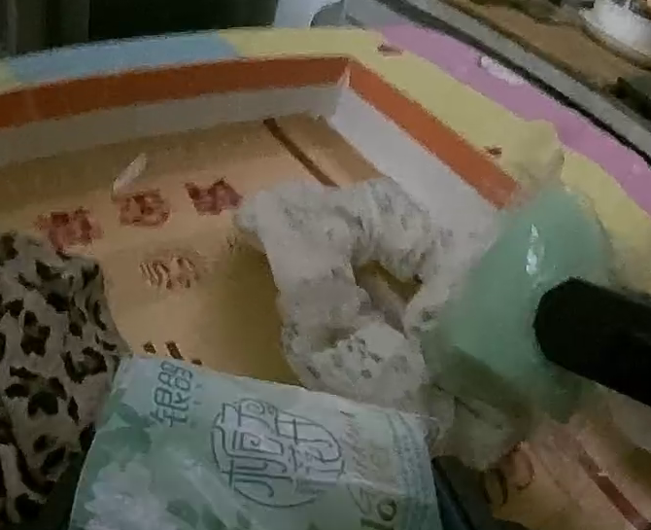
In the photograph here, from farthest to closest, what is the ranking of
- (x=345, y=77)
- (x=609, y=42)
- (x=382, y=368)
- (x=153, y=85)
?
(x=609, y=42) > (x=345, y=77) > (x=153, y=85) > (x=382, y=368)

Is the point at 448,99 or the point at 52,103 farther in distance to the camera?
the point at 448,99

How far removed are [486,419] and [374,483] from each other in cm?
4.9

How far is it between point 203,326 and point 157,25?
1.840 metres

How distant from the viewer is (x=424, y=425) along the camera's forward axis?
0.392ft

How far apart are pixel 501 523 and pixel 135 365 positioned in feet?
0.238

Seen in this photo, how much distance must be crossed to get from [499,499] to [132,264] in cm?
12.6

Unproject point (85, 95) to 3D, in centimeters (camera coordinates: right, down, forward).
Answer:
(-8.7, -6.4, 20.1)

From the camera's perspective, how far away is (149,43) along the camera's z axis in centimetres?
32.2

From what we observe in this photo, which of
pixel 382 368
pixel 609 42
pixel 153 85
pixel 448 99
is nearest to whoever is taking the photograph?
pixel 382 368

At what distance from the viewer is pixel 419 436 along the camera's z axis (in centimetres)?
11.6

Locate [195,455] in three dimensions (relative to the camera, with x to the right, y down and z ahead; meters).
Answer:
(-0.022, 0.032, 0.096)

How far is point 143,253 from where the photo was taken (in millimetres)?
179

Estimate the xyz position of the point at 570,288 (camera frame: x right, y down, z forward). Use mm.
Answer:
(53, 4, 122)

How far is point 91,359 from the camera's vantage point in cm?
11.4

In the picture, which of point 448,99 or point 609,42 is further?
point 609,42

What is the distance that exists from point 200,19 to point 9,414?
1.983 meters

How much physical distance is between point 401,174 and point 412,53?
191 millimetres

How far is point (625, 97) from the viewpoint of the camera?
72.2 centimetres

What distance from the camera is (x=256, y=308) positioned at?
17.3cm

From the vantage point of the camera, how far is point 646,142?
0.704 m

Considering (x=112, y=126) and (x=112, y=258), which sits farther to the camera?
(x=112, y=126)

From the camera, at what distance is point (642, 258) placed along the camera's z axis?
0.853 ft
